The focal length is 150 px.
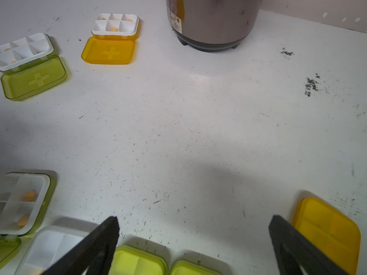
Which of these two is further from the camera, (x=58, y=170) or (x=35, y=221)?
(x=58, y=170)

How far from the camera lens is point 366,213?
0.659 ft

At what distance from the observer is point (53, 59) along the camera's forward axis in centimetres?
32.9

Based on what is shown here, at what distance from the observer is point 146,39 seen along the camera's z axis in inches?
13.90

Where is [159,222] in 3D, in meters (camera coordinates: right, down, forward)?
(-0.031, 0.105, 0.209)

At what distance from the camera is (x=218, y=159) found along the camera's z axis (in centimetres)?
24.0

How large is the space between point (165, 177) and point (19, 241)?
0.19 metres

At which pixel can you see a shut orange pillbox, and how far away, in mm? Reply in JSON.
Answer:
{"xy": [328, 233], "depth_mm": 178}

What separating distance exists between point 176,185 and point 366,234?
26.6 centimetres

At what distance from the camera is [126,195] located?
225mm

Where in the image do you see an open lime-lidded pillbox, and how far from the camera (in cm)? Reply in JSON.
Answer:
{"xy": [23, 49], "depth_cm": 32.2}

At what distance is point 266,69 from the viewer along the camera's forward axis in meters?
0.31

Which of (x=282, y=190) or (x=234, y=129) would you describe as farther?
(x=234, y=129)

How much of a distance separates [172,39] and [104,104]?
0.20 meters

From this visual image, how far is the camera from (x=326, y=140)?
0.25 m

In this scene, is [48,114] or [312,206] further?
[48,114]

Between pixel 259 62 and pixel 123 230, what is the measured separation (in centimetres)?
37.3

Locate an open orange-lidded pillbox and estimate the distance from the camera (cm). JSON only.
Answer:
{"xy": [109, 51], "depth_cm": 33.8}

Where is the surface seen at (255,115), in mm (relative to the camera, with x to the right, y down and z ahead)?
(130, -37, 270)

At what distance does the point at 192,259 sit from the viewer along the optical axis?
191 mm
